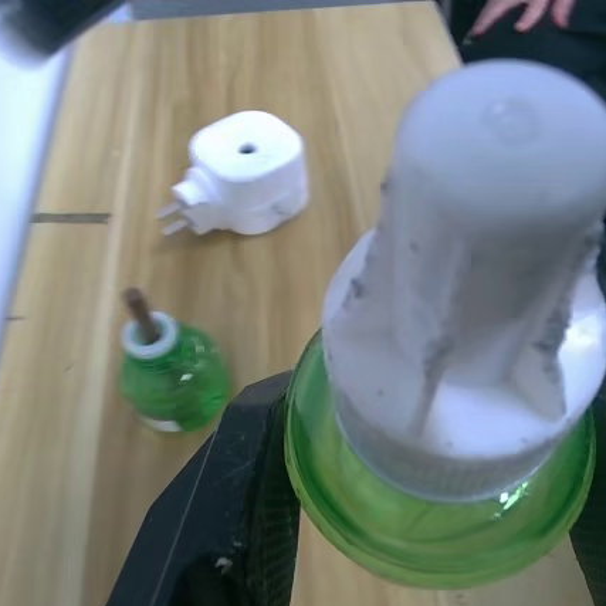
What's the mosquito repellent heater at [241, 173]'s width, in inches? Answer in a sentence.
The real width of the mosquito repellent heater at [241, 173] is roughly 2.6 in.
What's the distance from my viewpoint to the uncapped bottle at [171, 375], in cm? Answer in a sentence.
Along the camera's viewing axis, the uncapped bottle at [171, 375] is 22.8 cm out.
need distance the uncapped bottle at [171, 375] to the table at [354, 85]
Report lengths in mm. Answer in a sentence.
The vector from the uncapped bottle at [171, 375] to the table at [354, 85] has a length of 288 mm.
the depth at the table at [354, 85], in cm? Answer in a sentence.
The camera sees the table at [354, 85] at a depth of 42.0 cm.
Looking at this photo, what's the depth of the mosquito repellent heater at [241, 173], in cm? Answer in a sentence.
The distance between the lens and the mosquito repellent heater at [241, 173] is 29.9 cm.
